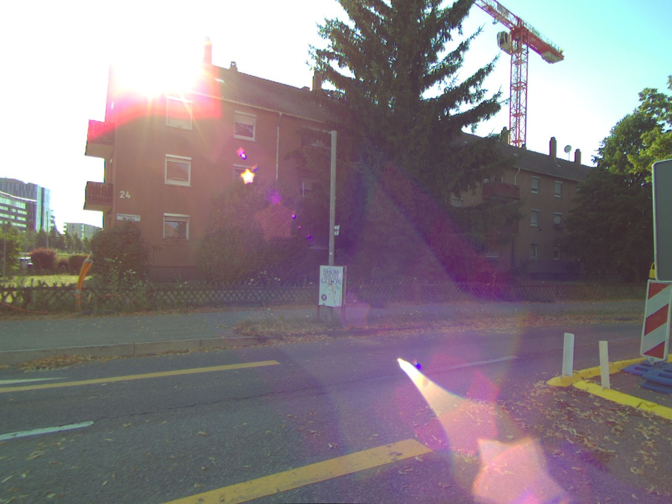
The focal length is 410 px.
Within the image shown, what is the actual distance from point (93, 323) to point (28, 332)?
3.36 ft

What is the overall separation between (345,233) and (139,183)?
10243mm

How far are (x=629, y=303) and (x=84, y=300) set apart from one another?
57.5 feet

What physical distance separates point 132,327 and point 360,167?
12750 millimetres

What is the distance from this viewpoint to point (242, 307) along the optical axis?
10.9 meters

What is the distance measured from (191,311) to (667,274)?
8.94 meters

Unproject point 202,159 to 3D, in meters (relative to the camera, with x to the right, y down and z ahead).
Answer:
(-6.81, -4.51, 20.94)

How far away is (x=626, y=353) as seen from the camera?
695 centimetres

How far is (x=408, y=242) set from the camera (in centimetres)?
1639

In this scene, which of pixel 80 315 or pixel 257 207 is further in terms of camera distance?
pixel 257 207

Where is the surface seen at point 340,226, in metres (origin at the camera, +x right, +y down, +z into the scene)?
(0.17, -0.96, 16.33)

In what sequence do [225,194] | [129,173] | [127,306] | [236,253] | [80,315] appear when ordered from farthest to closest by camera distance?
[129,173] → [225,194] → [236,253] → [127,306] → [80,315]

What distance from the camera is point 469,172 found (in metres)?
17.2

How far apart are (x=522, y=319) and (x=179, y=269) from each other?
15.9m

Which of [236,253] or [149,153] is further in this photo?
[149,153]

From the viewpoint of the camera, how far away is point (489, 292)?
15138 millimetres

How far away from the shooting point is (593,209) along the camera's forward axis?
1216 inches

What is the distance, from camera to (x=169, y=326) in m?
7.68

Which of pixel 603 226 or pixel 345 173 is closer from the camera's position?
pixel 345 173

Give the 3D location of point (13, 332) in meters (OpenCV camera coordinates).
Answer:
(-5.41, 1.29, 6.79)

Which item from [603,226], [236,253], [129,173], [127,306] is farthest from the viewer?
[603,226]

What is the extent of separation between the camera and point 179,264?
2039 cm

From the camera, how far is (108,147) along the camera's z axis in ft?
67.2
